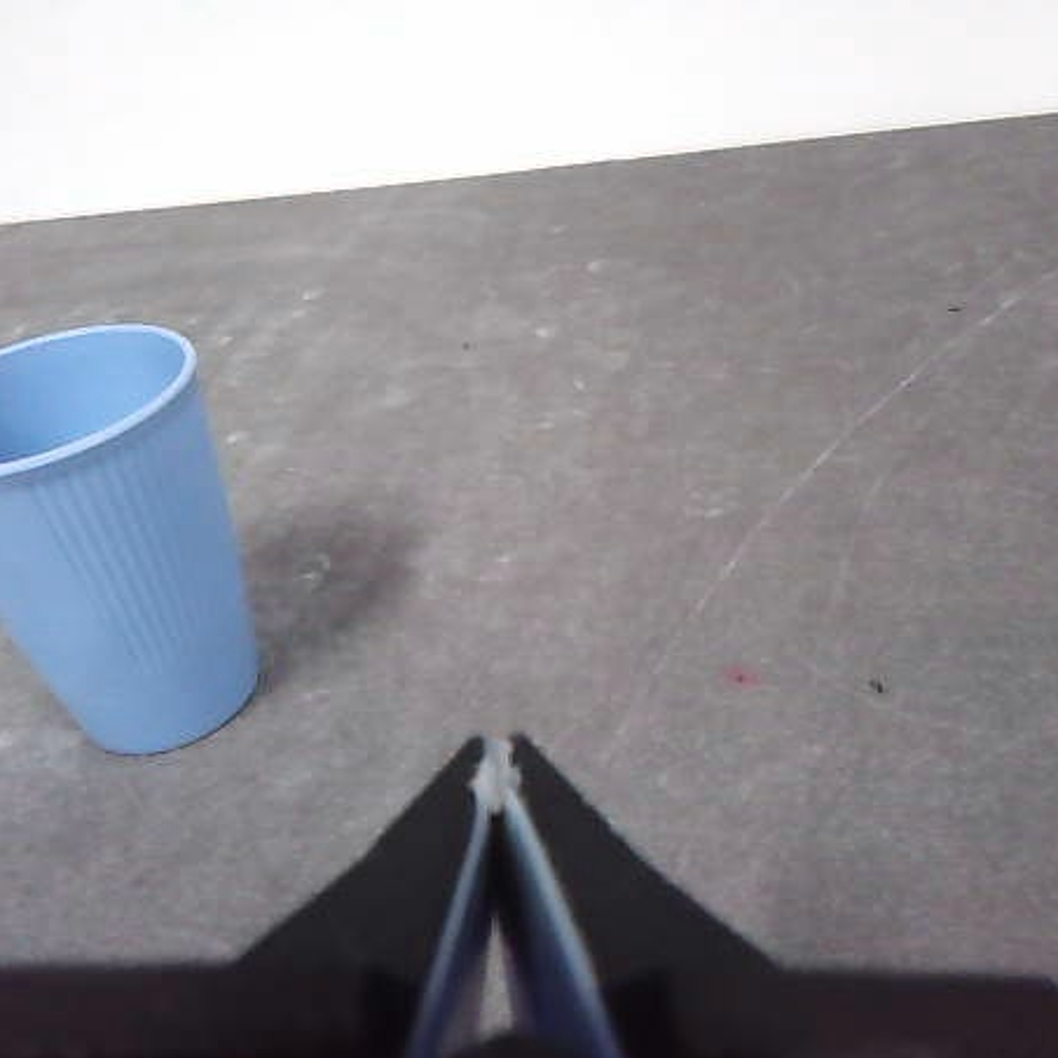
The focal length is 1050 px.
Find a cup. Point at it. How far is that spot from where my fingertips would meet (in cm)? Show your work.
Where the fingertips would meet: pixel (497, 762), depth ≈ 13.4 cm
Cup: pixel (55, 462), depth ≈ 25.1 cm
Ahead = object depth − fingertip depth = 25.1 − 13.4 = 11.7 cm
Right of the fingertips ≈ -10.5 cm
Down from the fingertips ≈ -4.9 cm
Straight-line distance = √(ahead² + right² + down²) = √(11.7² + (-10.5)² + (-4.9)²) = 16.5 cm
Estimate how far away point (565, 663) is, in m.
0.316
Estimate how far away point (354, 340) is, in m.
0.541
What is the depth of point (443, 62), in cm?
68.6
